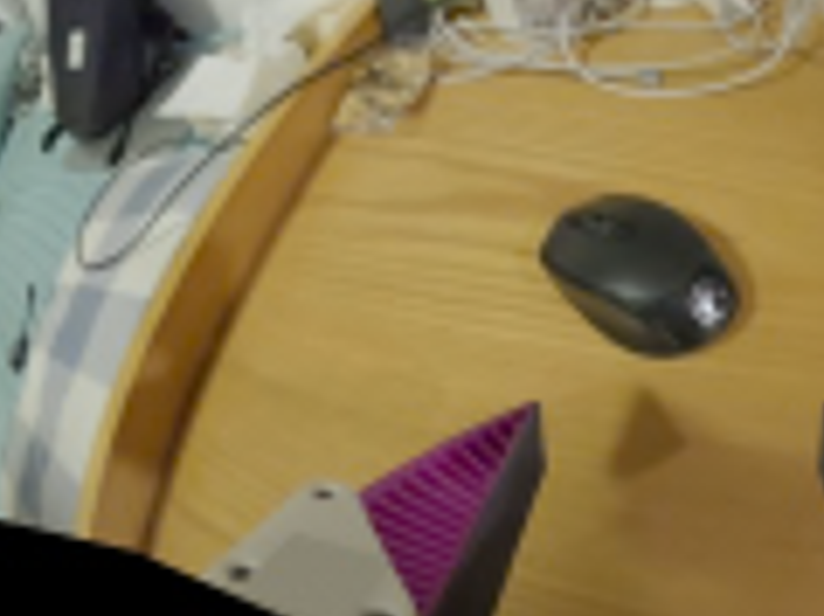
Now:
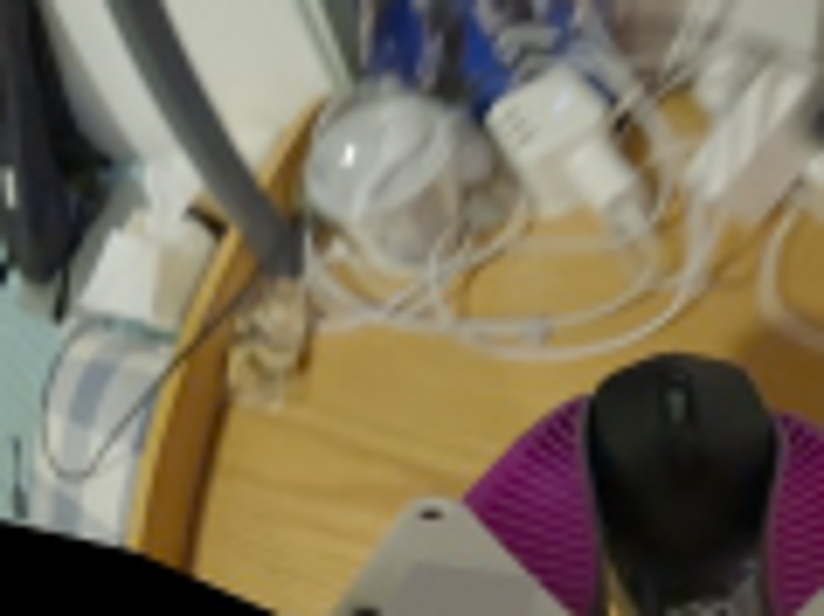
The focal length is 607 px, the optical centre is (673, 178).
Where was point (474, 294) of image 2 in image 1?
[595, 53]
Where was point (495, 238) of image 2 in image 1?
[615, 17]
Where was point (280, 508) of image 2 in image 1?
[371, 223]
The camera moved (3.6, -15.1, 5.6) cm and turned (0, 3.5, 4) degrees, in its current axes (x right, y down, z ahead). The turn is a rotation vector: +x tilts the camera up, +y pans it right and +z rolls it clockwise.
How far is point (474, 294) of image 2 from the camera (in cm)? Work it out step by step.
Match in image 1: (595, 53)
Lens distortion: too large to triangulate
Depth ≈ 35.5 cm
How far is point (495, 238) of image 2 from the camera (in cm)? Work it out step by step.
Match in image 1: (615, 17)
Lens distortion: small
With the camera's turn undone = (615, 17) rotated by (0, -3.5, -4) degrees = (566, 21)
Parallax in y = 21 − 238 = -217 px
Pixels from centre = 21 − 178 = -157 px
Depth = (focal length × move down − pixels from centre × move ahead) ÷ parallax = (607 × (-15.1) − (-157) × 5.6) ÷ (-217) = (-9165.7 − (-879.2)) ÷ (-217) = -8286.5 ÷ (-217) = 38.2 cm
